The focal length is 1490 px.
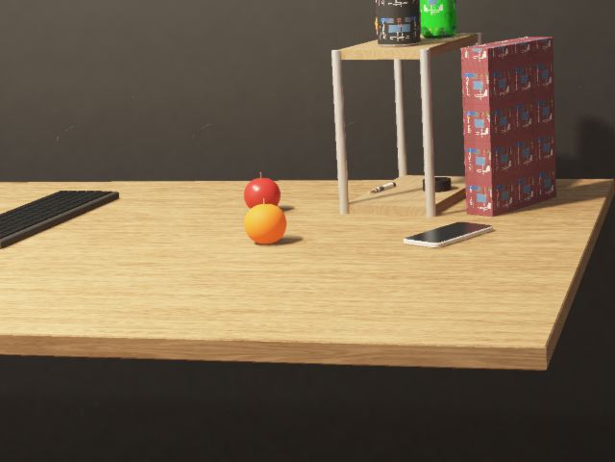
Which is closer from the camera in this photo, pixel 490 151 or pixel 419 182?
pixel 490 151

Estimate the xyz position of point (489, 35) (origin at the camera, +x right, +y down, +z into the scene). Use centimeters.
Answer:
(36.7, -39.4, 300.8)

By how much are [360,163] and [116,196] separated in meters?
0.557

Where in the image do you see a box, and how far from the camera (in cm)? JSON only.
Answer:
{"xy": [508, 124], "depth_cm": 252.1}

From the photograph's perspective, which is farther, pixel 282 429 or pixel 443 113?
pixel 282 429

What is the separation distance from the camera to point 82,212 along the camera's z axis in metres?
2.735

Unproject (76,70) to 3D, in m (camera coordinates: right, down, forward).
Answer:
(-0.506, -0.350, 3.266)

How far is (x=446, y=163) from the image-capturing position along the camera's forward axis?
3.088 m

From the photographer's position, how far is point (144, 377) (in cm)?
338.3

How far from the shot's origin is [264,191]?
8.624ft

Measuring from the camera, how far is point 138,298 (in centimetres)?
210.1

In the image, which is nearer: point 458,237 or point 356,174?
point 458,237

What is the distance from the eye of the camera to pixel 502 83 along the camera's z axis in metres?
2.495

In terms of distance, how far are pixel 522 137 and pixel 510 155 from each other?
4.4cm

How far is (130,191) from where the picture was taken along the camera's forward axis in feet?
9.680

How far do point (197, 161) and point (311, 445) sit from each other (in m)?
0.676

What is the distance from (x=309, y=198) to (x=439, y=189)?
252 mm

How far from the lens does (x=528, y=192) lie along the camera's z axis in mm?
2586
